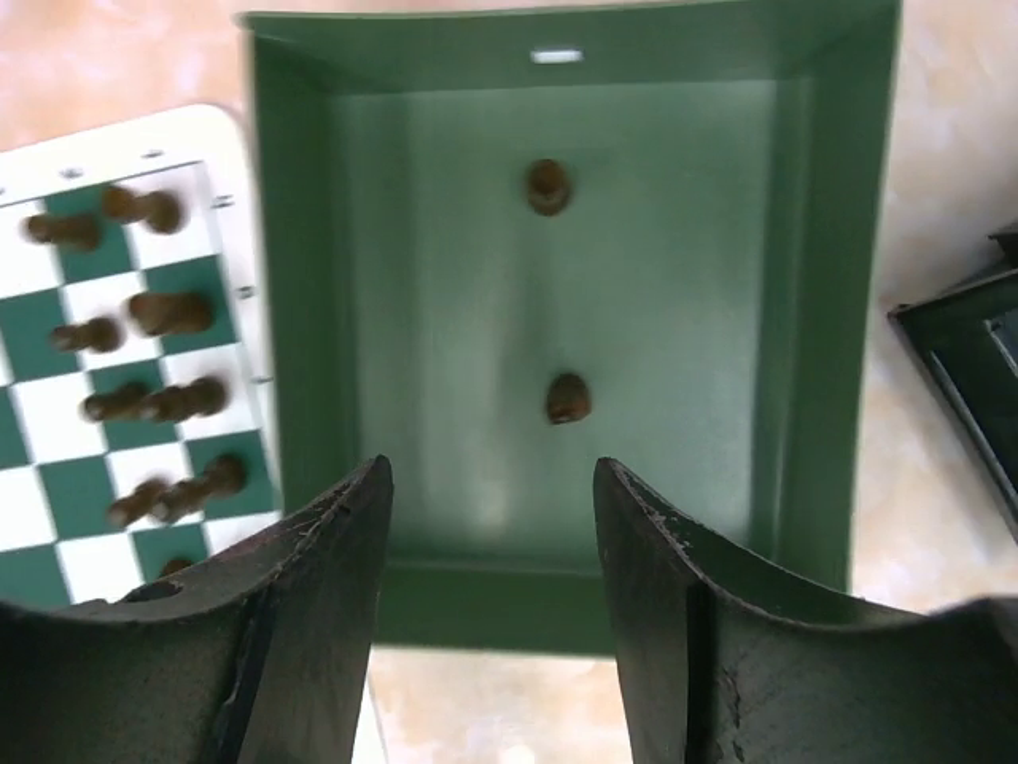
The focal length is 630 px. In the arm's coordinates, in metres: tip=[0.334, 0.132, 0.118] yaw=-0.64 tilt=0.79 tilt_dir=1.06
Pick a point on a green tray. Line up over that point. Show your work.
Green tray: pixel (697, 279)
Going straight down, the gripper lands at: (530, 414)
Gap right in the picture ≈ 0.063 m
Gap up in the picture ≈ 0.053 m
Picture right, in the arm's axes = (cos(yaw), sin(yaw)) = (cos(-0.64), sin(-0.64)) = (0.802, -0.597)
Picture up, in the arm's axes = (-sin(yaw), cos(yaw)) = (0.597, 0.802)
Move = gap right × picture right + gap up × picture up = 0.063 × (0.802, -0.597) + 0.053 × (0.597, 0.802) = (0.082, 0.005) m
Goal = tip + move = (0.334, 0.132) + (0.082, 0.005) = (0.416, 0.137) m
Length of the move = √(0.082² + 0.005²) = 0.082 m
Lined up before moving (within 0.02 m)? 0.082 ≥ 0.02, so no
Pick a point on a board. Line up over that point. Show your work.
Board: pixel (66, 465)
Going straight down, the gripper lands at: (530, 414)
Gap right in the picture ≈ -0.208 m
Gap up in the picture ≈ -0.027 m
Picture right, in the arm's axes = (cos(yaw), sin(yaw)) = (cos(-0.64), sin(-0.64)) = (0.802, -0.597)
Picture up, in the arm's axes = (-sin(yaw), cos(yaw)) = (0.597, 0.802)
Move = gap right × picture right + gap up × picture up = -0.208 × (0.802, -0.597) + (-0.027) × (0.597, 0.802) = (-0.183, 0.103) m
Goal = tip + move = (0.334, 0.132) + (-0.183, 0.103) = (0.151, 0.235) m
Length of the move = √((-0.183)² + 0.103²) = 0.210 m
Lined up before moving (within 0.02 m)? 0.210 ≥ 0.02, so no
